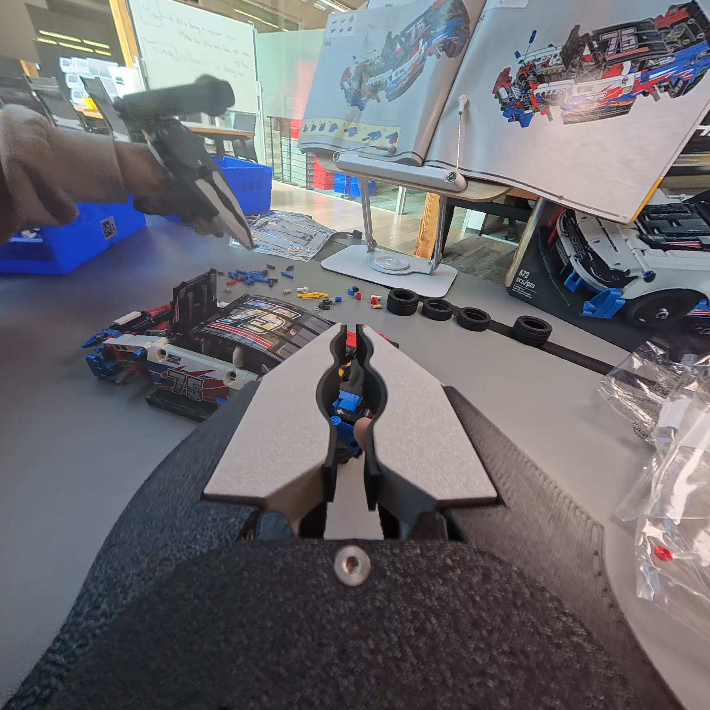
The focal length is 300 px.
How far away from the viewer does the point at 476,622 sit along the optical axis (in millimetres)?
44

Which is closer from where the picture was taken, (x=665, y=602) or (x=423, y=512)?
(x=423, y=512)

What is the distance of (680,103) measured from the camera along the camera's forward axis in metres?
0.30

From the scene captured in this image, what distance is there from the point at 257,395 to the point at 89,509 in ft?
0.60

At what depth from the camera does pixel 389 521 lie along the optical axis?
0.19 meters

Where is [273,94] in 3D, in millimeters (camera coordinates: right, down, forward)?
(-1294, -4094, 4742)

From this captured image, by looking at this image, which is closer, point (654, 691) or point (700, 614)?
point (654, 691)

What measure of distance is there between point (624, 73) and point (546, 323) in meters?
0.27

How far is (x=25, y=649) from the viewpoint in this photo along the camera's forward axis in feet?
0.44

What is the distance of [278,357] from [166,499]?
157 millimetres

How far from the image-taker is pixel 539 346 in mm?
385

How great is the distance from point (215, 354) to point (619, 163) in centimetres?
47.0

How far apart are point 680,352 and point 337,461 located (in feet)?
1.39

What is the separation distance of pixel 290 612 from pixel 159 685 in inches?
0.67

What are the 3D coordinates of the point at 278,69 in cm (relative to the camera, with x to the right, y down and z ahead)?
(-115.3, -428.4, 453.2)

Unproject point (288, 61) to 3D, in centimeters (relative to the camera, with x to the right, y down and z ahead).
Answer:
(-97.5, -428.6, 441.8)

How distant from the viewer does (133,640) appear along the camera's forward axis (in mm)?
42

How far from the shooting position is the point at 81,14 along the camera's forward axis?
4.21 metres

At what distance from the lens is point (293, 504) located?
0.220 feet

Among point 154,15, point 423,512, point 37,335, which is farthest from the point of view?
point 154,15

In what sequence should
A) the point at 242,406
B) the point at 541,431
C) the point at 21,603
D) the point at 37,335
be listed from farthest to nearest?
1. the point at 37,335
2. the point at 541,431
3. the point at 21,603
4. the point at 242,406

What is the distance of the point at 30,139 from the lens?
29.5 cm

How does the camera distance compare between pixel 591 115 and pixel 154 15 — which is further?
pixel 154 15
